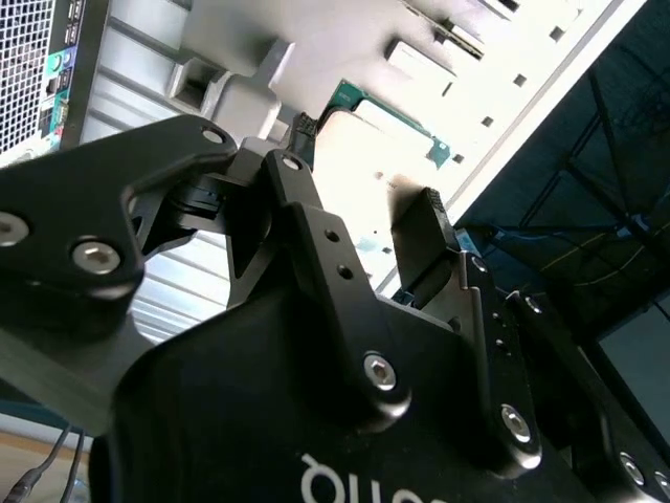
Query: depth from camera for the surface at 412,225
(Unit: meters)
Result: 0.154 m
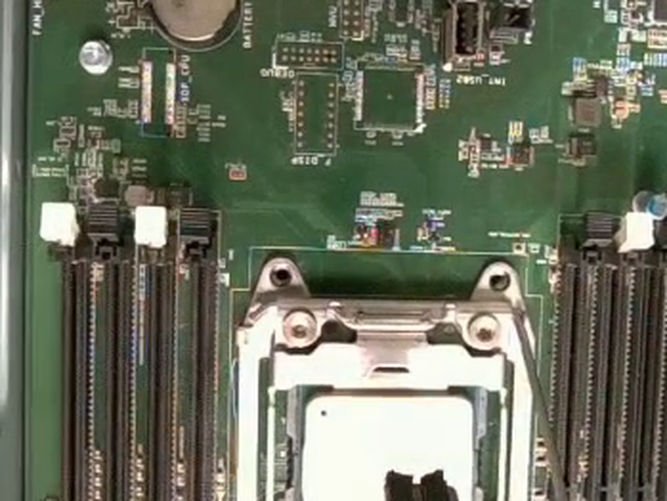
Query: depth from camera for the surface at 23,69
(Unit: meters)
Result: 0.191 m
